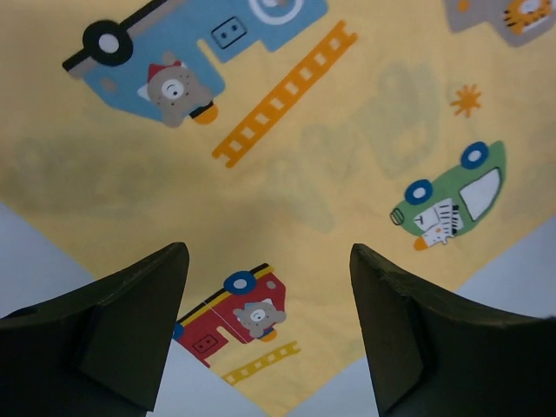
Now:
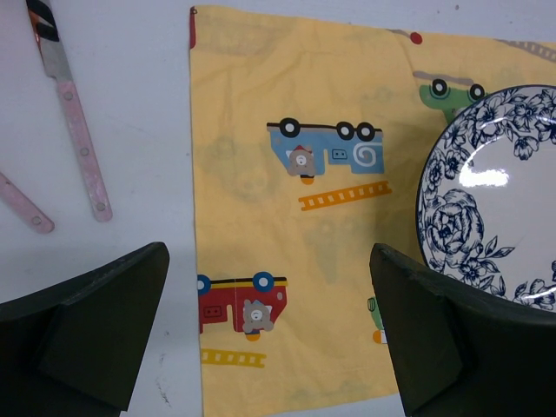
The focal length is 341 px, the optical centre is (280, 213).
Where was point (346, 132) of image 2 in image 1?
out of view
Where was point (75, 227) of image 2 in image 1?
out of view
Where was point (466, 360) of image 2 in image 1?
on the gripper
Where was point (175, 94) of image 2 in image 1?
out of view
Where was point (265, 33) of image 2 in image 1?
out of view
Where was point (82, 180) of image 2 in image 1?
out of view
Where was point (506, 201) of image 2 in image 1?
out of view
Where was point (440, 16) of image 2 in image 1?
out of view
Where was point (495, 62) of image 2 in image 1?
out of view
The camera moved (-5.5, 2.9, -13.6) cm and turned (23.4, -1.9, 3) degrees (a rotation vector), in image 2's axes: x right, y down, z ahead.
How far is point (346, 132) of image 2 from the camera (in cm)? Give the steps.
Match in image 1: out of view, so can't triangulate
Depth ~ 32.3 cm
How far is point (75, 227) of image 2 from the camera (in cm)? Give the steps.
Match in image 1: out of view, so can't triangulate
Depth ~ 27.0 cm
